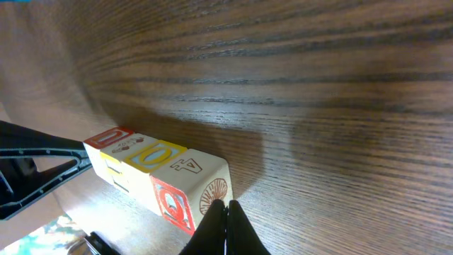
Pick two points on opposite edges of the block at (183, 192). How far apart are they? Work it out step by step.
True span: about 4.5 cm
Edges: (161, 212), (223, 159)
Span in pixels = sqrt((223 - 161)^2 + (212 - 159)^2) = 82 px
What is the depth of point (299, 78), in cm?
8.1
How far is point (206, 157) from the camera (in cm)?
12.8
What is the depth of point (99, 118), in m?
0.218
